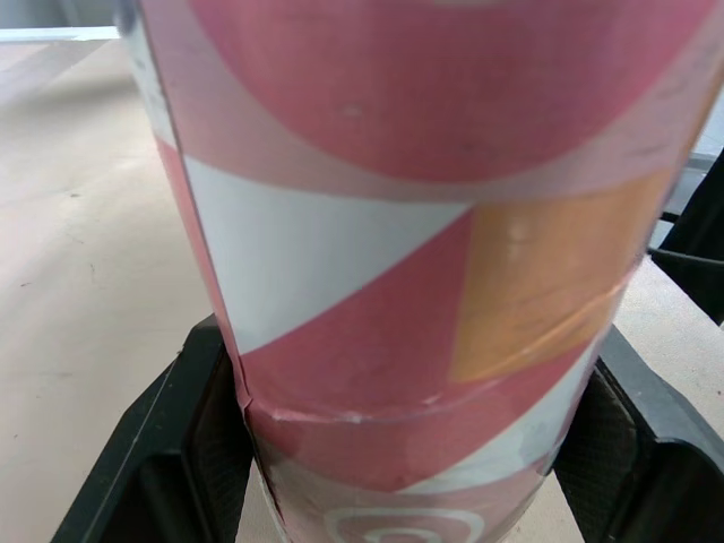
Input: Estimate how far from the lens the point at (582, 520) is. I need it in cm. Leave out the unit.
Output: 6.8
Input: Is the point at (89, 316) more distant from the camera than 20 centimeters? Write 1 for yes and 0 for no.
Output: 0
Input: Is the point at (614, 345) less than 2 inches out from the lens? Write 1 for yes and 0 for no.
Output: 0
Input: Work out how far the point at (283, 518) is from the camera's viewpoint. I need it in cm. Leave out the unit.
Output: 7.7
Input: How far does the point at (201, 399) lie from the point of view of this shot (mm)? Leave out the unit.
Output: 61
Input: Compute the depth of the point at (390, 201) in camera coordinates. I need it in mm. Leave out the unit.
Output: 47
